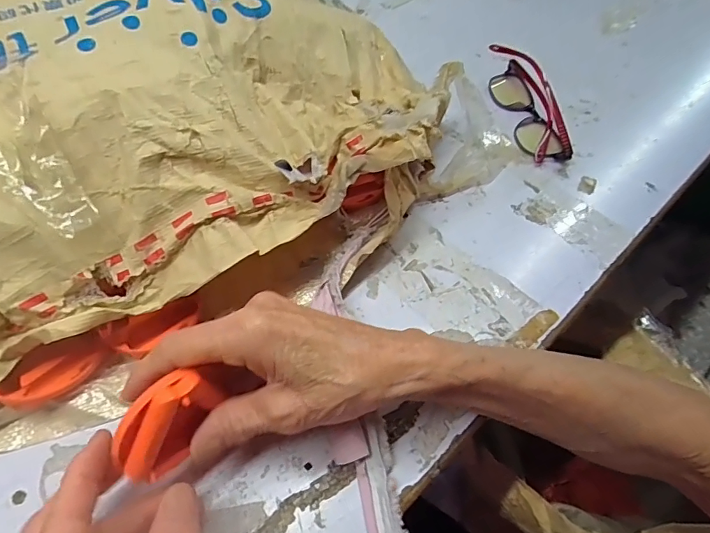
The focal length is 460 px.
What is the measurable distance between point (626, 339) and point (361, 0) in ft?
1.76

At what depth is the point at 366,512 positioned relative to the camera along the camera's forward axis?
0.25 m

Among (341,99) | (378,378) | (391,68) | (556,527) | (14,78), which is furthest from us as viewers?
(556,527)

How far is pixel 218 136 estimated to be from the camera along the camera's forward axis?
27.2 centimetres

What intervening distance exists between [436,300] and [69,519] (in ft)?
0.78

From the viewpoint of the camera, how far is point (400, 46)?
531mm

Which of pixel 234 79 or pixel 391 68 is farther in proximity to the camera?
pixel 391 68

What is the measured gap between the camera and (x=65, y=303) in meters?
0.26

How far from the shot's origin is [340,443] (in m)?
0.27

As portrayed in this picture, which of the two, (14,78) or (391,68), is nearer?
(14,78)

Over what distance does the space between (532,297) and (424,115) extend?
15.1 centimetres

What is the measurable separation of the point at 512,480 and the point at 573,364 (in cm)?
30.7

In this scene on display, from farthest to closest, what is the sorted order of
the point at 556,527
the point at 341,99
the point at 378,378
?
the point at 556,527 > the point at 341,99 > the point at 378,378

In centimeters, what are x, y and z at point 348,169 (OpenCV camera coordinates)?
(-0.4, -6.5, 30.6)

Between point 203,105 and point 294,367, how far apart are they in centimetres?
16.7

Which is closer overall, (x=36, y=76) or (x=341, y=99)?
(x=36, y=76)

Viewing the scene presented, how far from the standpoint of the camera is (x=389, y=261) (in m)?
0.35

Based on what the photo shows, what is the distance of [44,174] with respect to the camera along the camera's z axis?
0.780ft

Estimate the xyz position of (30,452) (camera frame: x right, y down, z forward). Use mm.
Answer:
(-189, 108, 269)

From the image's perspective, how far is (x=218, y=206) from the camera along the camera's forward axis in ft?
0.87

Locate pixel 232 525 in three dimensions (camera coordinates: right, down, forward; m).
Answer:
(-0.066, 0.139, 0.247)

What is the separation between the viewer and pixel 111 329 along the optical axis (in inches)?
11.53

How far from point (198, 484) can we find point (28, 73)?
24.3 cm
